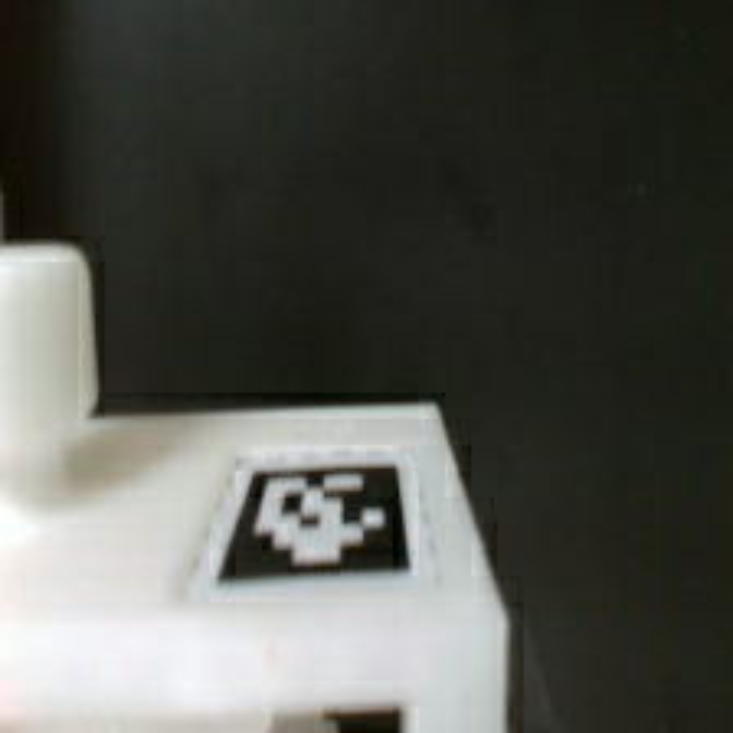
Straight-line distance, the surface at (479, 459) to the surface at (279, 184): 67 millimeters.
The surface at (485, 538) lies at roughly 144 millimeters from the camera.
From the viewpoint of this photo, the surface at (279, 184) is 129 millimeters away.
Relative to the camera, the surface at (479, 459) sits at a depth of 141 millimeters.
